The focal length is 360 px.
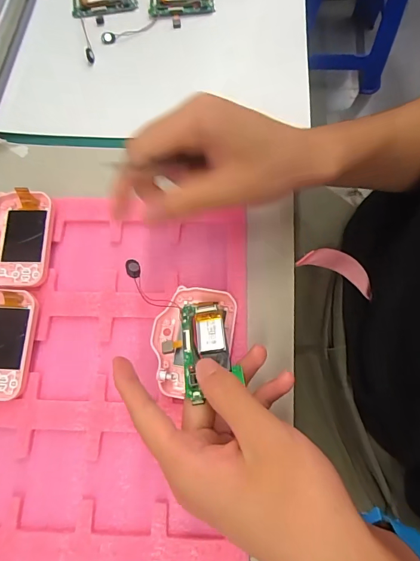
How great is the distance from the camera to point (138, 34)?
1.270 ft

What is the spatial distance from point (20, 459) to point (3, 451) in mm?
14

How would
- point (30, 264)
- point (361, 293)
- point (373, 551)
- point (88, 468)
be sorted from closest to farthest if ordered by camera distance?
point (373, 551)
point (88, 468)
point (30, 264)
point (361, 293)

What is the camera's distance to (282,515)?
0.579ft

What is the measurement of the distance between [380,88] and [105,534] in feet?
4.652

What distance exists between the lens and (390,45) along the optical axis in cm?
109.8

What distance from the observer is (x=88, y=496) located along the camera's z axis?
270 mm

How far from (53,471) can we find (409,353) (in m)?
0.297

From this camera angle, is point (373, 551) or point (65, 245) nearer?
point (373, 551)

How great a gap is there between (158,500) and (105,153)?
0.306 m

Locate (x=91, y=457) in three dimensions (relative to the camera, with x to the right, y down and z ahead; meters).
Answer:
(-0.088, 0.131, 0.275)

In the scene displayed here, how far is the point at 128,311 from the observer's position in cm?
30.1

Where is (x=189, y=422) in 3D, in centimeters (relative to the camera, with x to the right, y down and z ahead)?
(-1.3, 8.9, 23.1)

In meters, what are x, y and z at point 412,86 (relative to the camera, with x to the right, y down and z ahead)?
(0.702, -0.673, 1.227)

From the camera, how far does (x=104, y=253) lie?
1.044 ft

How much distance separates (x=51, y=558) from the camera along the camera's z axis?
10.11 inches

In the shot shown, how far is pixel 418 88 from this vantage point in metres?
1.231

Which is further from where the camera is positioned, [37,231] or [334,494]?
[37,231]

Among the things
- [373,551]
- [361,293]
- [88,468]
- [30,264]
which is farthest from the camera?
[361,293]

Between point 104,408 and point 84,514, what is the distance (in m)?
0.071

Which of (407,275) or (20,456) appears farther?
(407,275)

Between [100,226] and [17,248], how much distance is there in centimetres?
7.3

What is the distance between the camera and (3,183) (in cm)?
35.8
